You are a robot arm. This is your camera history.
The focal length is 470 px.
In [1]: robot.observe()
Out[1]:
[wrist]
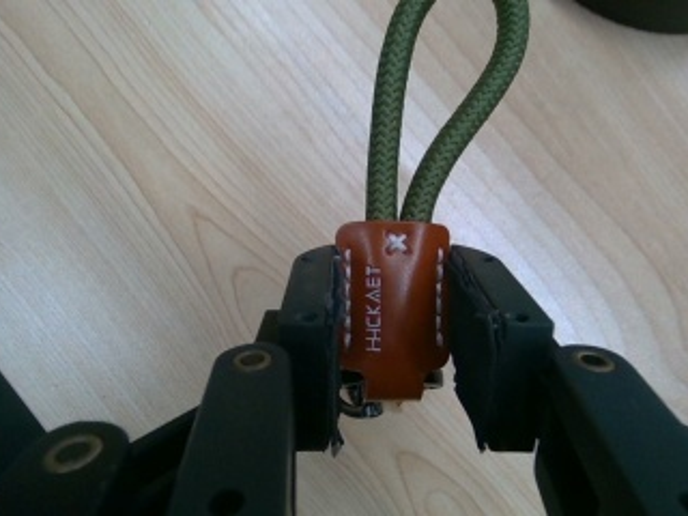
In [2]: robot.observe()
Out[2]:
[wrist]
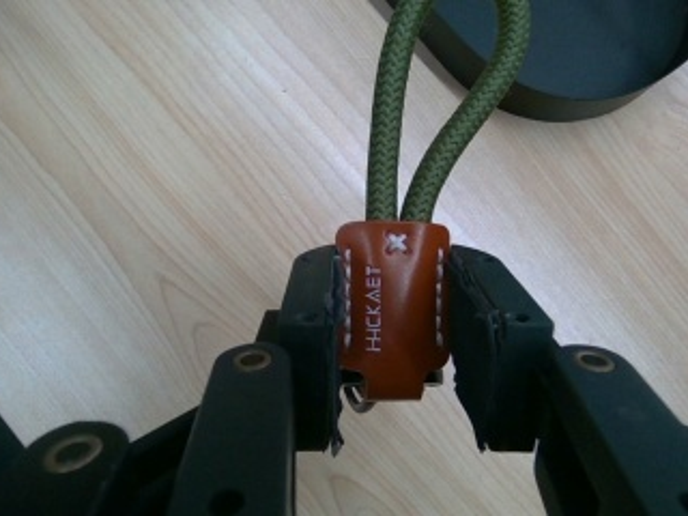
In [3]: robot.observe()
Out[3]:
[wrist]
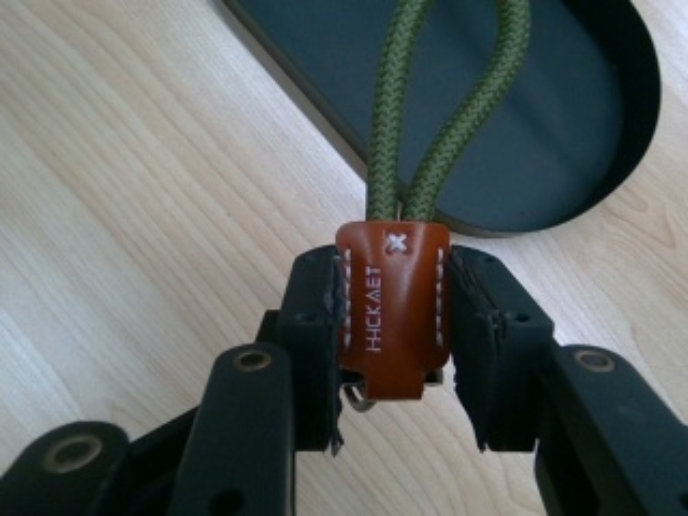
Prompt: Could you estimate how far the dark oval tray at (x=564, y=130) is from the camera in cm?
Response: 25.4

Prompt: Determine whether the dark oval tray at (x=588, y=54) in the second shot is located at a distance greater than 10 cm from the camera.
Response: Yes.

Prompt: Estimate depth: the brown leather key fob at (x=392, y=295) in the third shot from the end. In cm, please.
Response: 9.7

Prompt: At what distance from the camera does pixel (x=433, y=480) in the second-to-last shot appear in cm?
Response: 22.6

